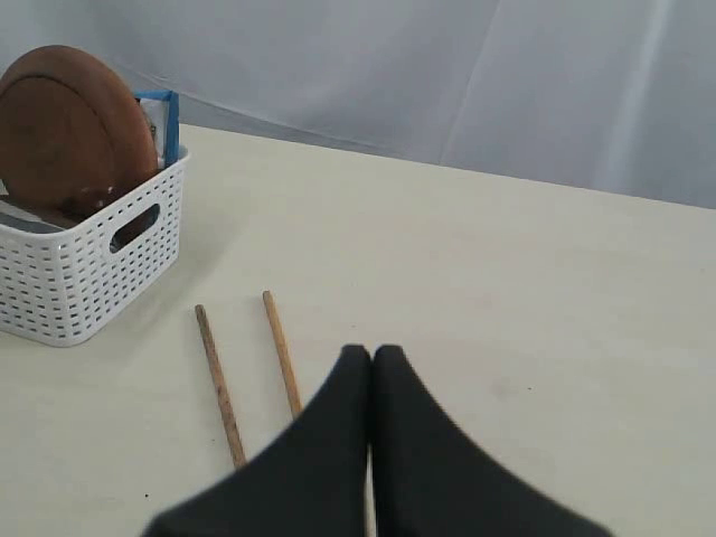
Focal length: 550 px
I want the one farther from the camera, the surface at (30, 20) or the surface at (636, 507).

The surface at (30, 20) is further.

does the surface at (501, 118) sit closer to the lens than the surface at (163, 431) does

no

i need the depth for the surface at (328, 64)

99.5 centimetres.

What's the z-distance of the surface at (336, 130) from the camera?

Its depth is about 106.2 centimetres.

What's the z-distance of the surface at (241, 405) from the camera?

Looks like 33.8 centimetres.

